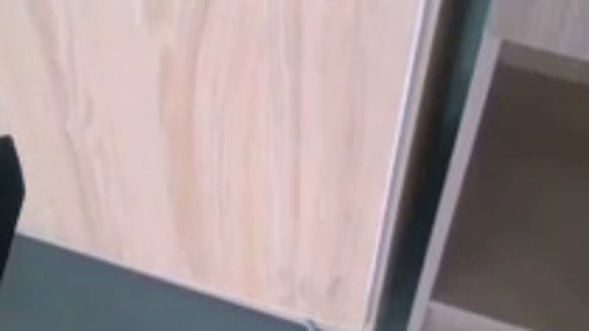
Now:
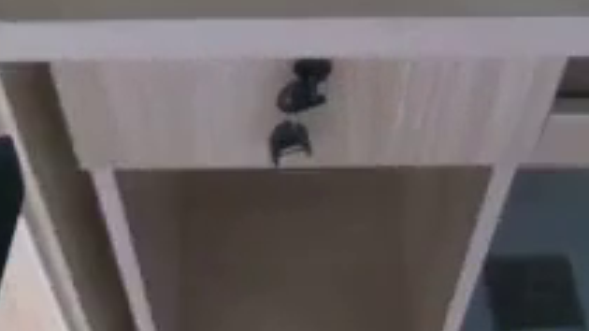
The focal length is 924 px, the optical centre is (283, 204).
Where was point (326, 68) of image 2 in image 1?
out of view
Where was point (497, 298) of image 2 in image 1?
out of view
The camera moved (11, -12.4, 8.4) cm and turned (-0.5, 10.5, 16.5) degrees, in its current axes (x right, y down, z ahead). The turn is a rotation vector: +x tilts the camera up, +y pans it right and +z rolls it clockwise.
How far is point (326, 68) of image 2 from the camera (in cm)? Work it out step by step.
Same point in image 1: out of view, so can't triangulate
Estimated depth ≈ 51.3 cm
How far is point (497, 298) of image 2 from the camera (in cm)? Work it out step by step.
Same point in image 1: out of view, so can't triangulate
Estimated depth ≈ 114.7 cm
